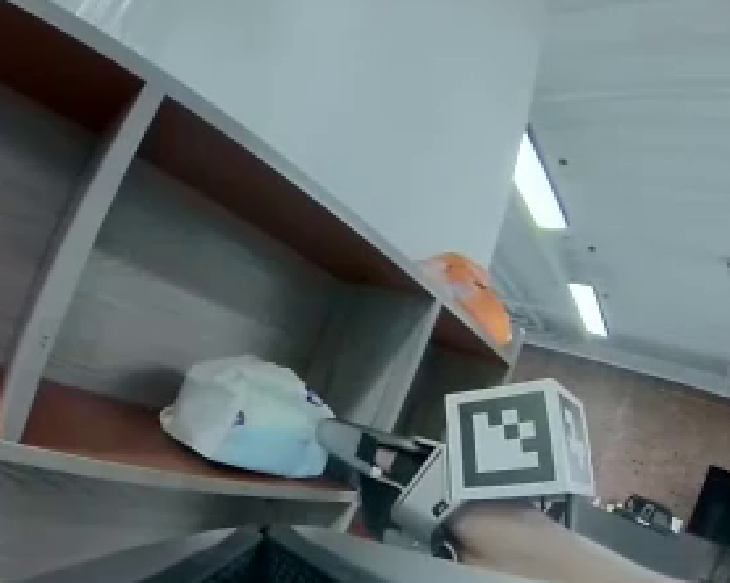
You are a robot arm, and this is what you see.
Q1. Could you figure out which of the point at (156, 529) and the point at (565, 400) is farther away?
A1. The point at (156, 529) is farther.

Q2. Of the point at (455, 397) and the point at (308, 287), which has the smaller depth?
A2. That would be the point at (455, 397).

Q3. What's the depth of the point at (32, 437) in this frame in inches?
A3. Roughly 6.0in from the viewpoint.

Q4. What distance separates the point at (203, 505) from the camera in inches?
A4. The camera is 14.2in from the point at (203, 505).

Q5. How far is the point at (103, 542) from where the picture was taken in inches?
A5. About 11.1in from the camera.

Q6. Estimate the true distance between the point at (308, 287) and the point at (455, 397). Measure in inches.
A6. Straight line: 9.4in.

